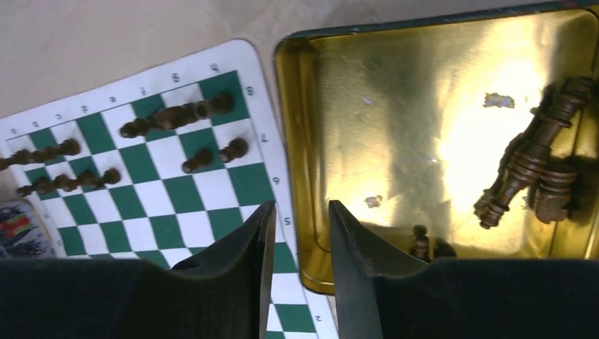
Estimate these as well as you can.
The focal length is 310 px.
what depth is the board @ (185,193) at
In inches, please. ~11.3 in
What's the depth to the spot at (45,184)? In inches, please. ~12.3 in
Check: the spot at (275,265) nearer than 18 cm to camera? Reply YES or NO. NO
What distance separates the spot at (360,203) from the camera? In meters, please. ~0.240 m
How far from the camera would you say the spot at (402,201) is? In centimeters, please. ~23.0 cm
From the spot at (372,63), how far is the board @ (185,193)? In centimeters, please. ~20.1 cm
